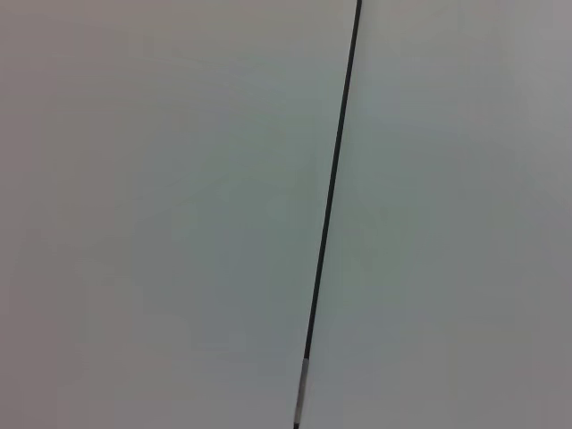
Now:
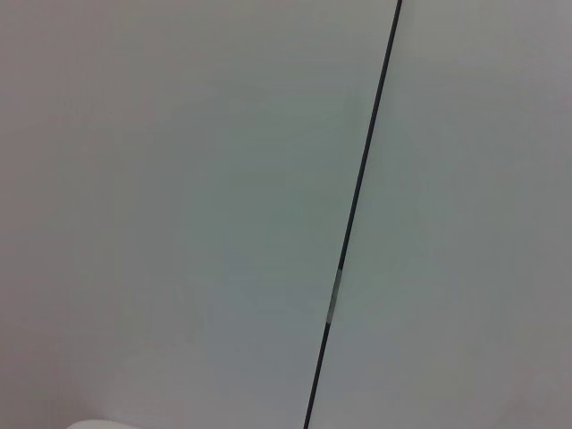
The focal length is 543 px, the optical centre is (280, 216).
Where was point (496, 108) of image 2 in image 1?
[460, 171]
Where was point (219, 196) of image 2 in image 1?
[163, 285]
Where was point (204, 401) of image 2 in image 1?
out of view
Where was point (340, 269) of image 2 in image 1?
[306, 358]
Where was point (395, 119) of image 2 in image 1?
[354, 188]
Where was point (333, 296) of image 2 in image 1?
[301, 390]
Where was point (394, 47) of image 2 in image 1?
[347, 112]
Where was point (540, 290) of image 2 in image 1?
[527, 366]
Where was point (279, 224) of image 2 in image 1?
[234, 313]
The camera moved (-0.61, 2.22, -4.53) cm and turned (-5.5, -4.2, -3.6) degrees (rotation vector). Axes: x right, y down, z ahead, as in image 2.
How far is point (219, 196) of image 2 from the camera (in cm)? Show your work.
In image 1: (163, 285)
Lens distortion: small
Without the rotation = (163, 285) rotated by (5.5, 4.2, 3.6) degrees = (202, 226)
Disparity in y = 226 − 196 = 30 px
Pixels from centre = 226 − 216 = 10 px
Depth = (focal length × move down − pixels from centre × move ahead) ÷ disparity = (543 × 2.22 − 10 × (-4.53)) ÷ 30 = (1205.46 − (-45.3)) ÷ 30 = 1250.76 ÷ 30 = 41.7 cm
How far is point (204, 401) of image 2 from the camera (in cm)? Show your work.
In image 1: out of view, so can't triangulate
Depth by eye ≈ 45.0 cm
